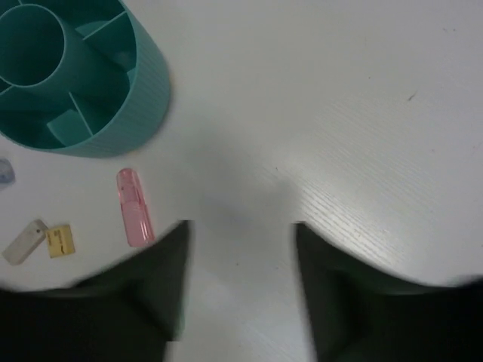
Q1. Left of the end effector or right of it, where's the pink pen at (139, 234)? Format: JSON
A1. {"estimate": "left"}

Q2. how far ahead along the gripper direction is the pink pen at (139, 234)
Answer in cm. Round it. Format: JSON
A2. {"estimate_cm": 8}

